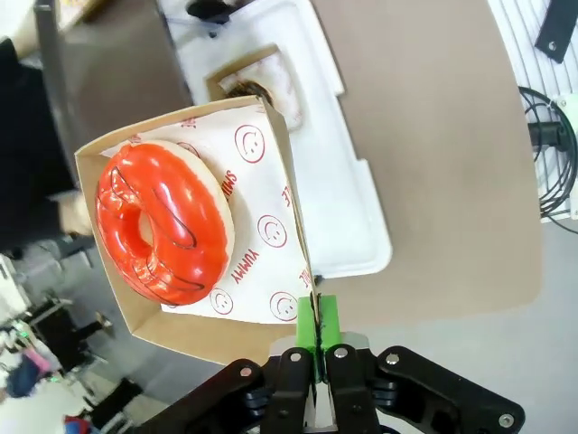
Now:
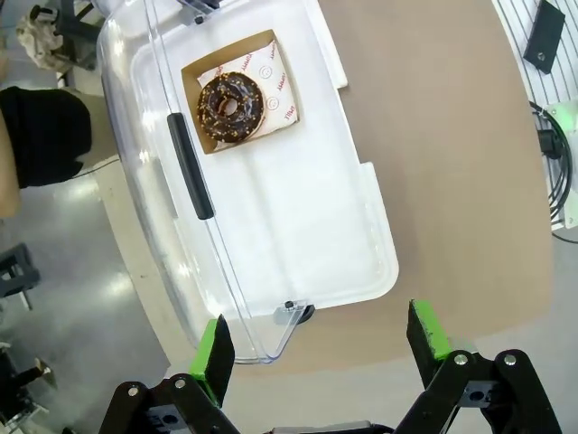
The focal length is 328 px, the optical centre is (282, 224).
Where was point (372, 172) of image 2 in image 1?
[367, 168]
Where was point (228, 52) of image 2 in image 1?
[242, 60]
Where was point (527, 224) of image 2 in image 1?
[523, 216]
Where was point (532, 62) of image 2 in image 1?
[543, 51]
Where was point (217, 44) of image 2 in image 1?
[231, 53]
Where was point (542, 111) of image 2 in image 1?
[550, 103]
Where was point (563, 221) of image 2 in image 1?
[568, 212]
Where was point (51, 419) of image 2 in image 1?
[109, 369]
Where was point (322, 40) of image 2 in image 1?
[322, 48]
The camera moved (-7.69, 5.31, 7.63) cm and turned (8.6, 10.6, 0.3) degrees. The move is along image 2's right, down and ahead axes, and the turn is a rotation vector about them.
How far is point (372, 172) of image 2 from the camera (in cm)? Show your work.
Match in image 1: (367, 168)
Lens distortion: small
Corrected for the turn = (367, 168) rotated by (-8.6, -10.6, -0.3) degrees = (304, 219)
Parallax in x = 304 − 372 = -68 px
Pixels from centre = 304 − 282 = 22 px
Depth = (focal length × move right − pixels from centre × move ahead) ÷ parallax = (328 × (-7.69) − 22 × 7.63) ÷ (-68) = (-2522.32 − 167.86) ÷ (-68) = -2690.18 ÷ (-68) = 39.6 cm
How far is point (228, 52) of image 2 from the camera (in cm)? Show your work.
Match in image 1: (242, 60)
Lens distortion: too large to triangulate
Depth ≈ 38.7 cm
